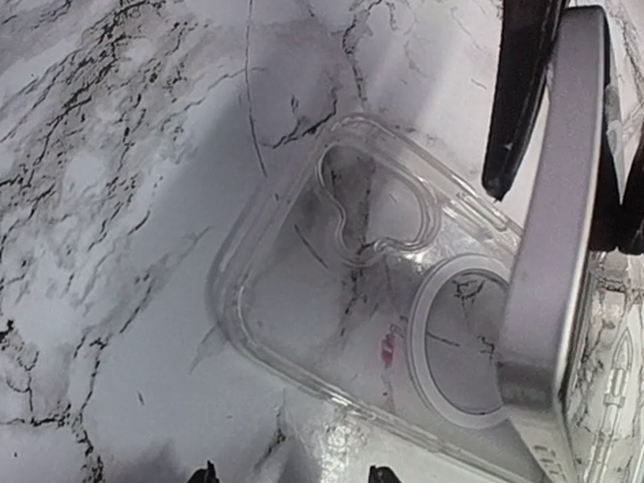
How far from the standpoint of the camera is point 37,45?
0.110m

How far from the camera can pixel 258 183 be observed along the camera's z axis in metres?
0.124

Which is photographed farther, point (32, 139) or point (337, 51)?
point (337, 51)

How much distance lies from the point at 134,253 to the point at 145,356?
0.026m

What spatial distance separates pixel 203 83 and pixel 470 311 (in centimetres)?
10.7

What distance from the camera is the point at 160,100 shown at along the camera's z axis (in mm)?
120

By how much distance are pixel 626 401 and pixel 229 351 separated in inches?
6.64

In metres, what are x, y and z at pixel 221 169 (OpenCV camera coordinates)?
(-0.027, -0.019, 0.122)

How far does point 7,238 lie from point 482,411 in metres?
0.144

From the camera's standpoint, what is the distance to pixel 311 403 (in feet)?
0.373

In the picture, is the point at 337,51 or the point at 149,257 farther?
the point at 337,51

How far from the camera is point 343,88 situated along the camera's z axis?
0.474 feet

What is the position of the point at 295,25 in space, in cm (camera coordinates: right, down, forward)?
(-0.8, -7.4, 14.5)

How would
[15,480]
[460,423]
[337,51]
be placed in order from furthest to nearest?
[337,51] → [460,423] → [15,480]

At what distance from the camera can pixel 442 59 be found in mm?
167

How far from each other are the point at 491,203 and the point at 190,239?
0.338ft

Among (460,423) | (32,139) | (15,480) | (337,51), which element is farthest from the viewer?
(337,51)

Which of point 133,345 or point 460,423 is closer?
point 133,345

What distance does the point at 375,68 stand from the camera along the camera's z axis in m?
0.152

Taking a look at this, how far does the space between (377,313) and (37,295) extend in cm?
9.0

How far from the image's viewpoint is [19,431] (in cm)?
8.5

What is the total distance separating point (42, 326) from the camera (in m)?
0.094

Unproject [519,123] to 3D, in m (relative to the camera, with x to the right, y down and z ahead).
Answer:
(0.035, -0.021, 0.075)
